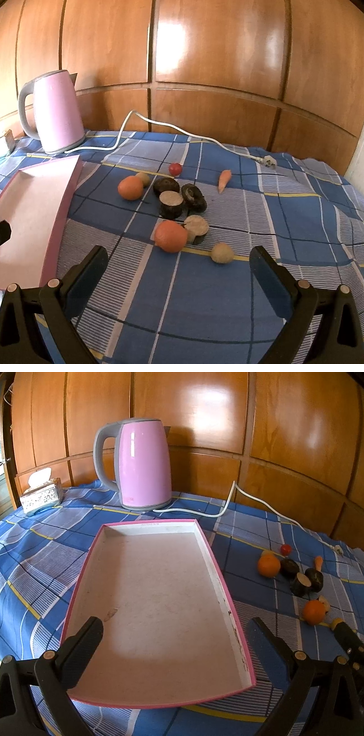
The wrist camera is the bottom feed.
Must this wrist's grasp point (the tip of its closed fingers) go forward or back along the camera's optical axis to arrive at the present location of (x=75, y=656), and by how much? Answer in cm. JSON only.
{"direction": "back", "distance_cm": 6.7}

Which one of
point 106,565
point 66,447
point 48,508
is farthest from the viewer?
point 66,447

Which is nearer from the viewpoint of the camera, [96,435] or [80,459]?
[96,435]

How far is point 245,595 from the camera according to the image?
239 mm

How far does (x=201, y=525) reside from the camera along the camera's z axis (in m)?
0.382

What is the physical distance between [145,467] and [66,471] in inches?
24.18

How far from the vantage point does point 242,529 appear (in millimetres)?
392

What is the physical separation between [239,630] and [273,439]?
20.37 inches

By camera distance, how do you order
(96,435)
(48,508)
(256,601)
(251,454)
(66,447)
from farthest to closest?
(66,447)
(48,508)
(251,454)
(96,435)
(256,601)

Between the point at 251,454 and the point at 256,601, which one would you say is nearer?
the point at 256,601

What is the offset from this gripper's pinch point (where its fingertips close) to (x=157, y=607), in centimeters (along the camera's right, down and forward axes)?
(-2.4, 2.3, 8.1)

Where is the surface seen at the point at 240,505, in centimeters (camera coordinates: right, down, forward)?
(18.1, -15.1, 49.5)

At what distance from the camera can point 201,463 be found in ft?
1.634

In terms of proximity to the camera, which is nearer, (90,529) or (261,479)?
(90,529)

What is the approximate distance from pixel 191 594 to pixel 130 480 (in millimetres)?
310

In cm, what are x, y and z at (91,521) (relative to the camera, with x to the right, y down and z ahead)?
(-22.8, -8.6, 39.1)

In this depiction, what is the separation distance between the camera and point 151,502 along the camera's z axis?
1.364 ft

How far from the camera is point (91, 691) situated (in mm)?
114

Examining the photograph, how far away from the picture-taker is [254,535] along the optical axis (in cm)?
37.8

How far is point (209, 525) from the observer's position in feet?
1.254

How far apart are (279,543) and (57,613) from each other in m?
0.465

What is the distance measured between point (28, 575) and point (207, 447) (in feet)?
1.892

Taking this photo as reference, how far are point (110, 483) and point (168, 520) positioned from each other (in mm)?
204

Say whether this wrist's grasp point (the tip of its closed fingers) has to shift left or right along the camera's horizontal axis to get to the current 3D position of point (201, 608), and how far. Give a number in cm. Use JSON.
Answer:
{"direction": "right", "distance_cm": 3.1}

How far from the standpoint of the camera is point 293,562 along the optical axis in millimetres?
285

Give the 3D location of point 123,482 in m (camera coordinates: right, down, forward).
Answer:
(-0.144, -0.182, 0.387)

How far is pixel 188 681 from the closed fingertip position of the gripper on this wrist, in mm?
84
